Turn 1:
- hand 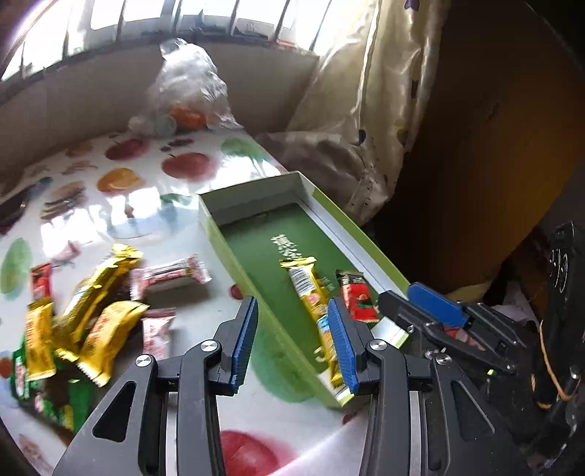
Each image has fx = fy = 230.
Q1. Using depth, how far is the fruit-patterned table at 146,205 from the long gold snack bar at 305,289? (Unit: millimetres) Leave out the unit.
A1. 222

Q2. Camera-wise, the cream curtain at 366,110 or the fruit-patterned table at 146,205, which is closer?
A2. fruit-patterned table

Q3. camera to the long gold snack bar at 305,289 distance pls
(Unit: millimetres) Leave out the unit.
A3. 204

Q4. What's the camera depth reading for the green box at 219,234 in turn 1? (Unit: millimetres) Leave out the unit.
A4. 199

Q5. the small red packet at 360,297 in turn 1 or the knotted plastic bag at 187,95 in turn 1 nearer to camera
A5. small red packet

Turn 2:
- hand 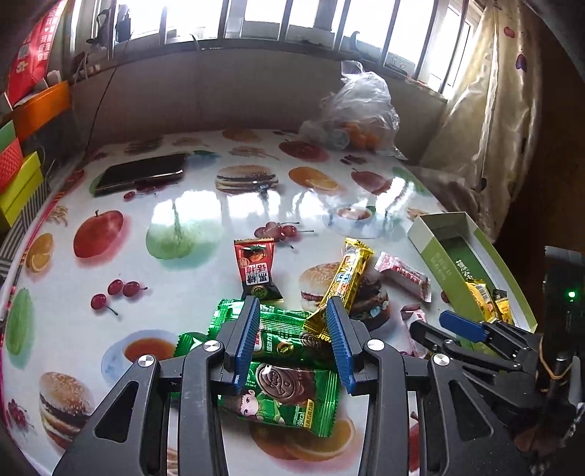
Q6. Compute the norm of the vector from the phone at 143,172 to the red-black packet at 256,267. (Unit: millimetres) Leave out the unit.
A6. 257

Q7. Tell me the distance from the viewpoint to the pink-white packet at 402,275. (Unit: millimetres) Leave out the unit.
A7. 218

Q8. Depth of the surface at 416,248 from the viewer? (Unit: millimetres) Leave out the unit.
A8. 272

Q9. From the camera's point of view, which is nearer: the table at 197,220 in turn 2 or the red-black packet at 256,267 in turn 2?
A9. red-black packet

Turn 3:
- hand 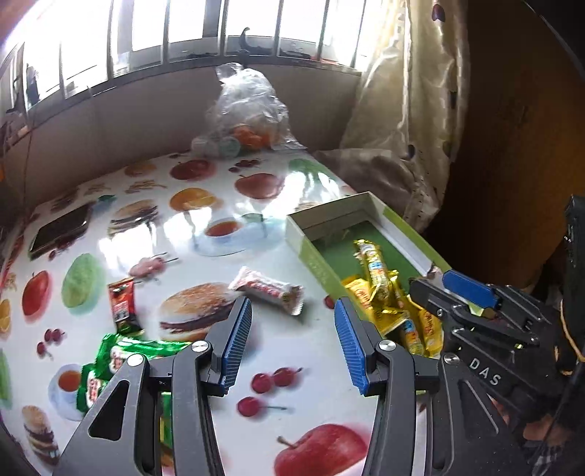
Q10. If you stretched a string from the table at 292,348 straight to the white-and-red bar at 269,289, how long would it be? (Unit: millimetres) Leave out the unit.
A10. 61

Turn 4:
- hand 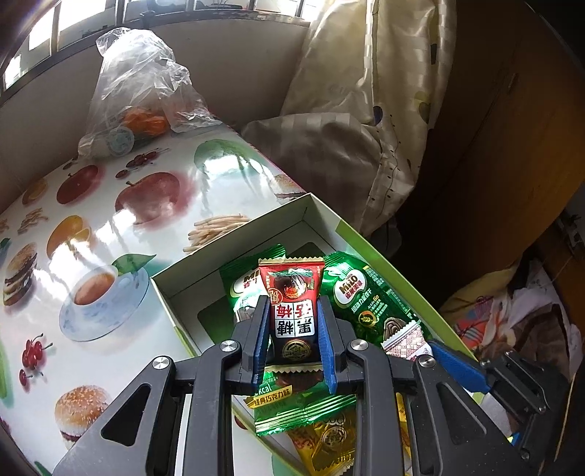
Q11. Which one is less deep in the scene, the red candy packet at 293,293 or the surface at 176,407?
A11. surface at 176,407

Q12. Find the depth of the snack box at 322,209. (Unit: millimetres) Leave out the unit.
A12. 191

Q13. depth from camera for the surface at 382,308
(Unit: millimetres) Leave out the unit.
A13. 143

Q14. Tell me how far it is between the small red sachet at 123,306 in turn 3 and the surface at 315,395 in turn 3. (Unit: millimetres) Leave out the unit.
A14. 208

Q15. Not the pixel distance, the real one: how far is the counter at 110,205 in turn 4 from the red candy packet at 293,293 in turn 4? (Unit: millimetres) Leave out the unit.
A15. 234

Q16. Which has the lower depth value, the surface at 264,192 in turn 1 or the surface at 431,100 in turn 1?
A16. surface at 264,192 in turn 1

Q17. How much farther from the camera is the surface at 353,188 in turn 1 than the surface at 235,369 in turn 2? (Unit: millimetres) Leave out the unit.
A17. 523

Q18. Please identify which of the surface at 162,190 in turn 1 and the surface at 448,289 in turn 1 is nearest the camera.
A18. surface at 162,190 in turn 1

